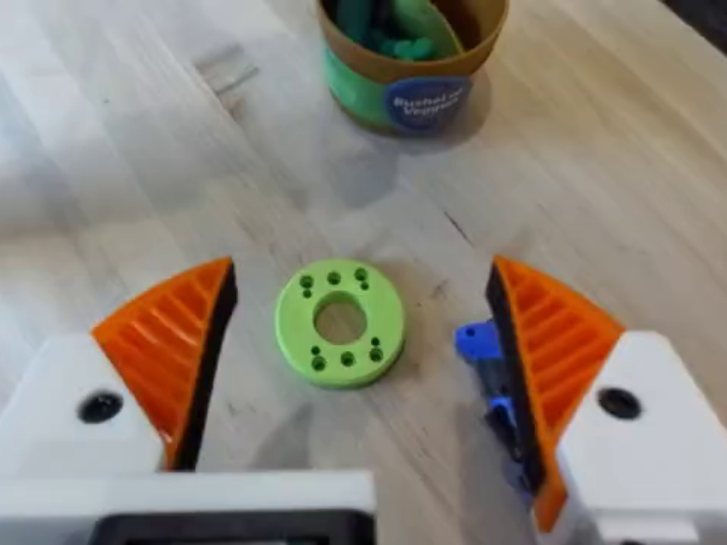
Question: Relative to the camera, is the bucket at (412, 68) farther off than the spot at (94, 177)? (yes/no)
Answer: no

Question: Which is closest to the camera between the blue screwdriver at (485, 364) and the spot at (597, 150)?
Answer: the blue screwdriver at (485, 364)

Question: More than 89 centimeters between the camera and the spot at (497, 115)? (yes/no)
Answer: no

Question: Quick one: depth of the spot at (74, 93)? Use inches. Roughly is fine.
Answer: 18 inches

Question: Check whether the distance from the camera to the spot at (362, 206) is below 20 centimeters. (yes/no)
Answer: no

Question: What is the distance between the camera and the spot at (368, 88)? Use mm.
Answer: 383 millimeters

